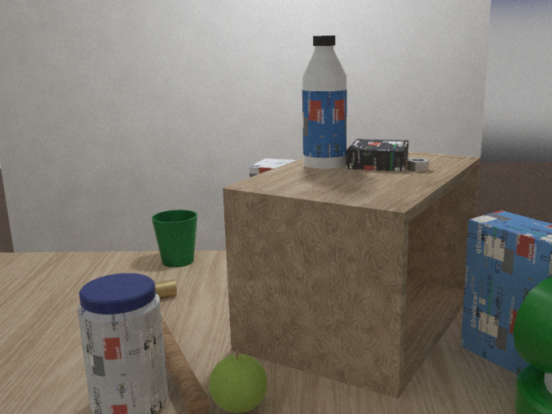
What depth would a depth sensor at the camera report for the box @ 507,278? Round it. 70 centimetres
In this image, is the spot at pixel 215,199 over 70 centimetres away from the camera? Yes
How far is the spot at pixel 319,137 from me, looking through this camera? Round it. 82 centimetres
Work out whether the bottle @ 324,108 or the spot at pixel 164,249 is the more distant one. The spot at pixel 164,249
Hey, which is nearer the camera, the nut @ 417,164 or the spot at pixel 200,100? The nut @ 417,164
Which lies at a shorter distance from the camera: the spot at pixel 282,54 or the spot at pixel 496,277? The spot at pixel 496,277
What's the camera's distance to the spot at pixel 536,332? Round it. 61 centimetres
